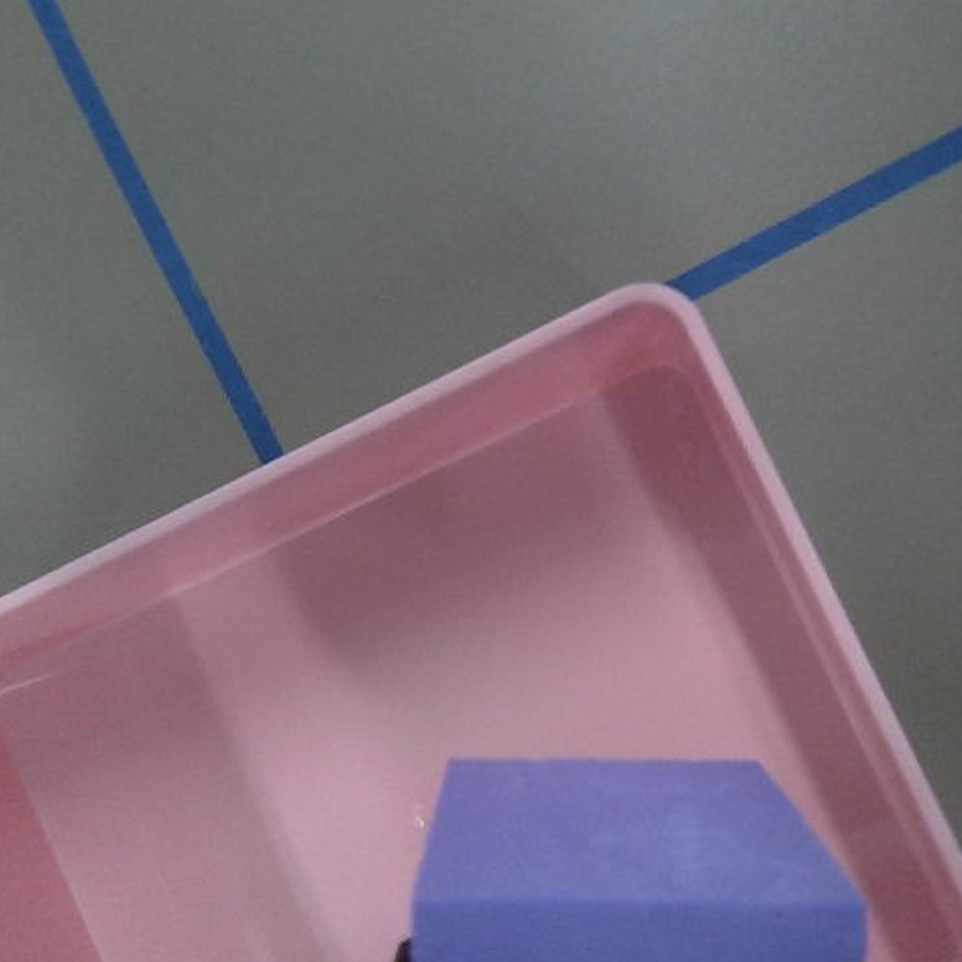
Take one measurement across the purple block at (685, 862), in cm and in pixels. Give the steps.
Physical span: about 5.0 cm
Edge pixels: (422, 862), (838, 862)
Span in the image = 838 - 422 = 416 px
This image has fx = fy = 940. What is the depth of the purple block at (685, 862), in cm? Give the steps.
Distance from the camera = focal length * physical span / span in the image = 940 * 5.0 / 416 = 11.3 cm
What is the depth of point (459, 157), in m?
0.307
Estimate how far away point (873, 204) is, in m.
0.283
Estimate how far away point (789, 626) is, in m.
0.291
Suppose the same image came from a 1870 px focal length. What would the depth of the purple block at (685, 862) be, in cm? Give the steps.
Distance from the camera = focal length * physical span / span in the image = 1870 * 5.0 / 416 = 22.5 cm
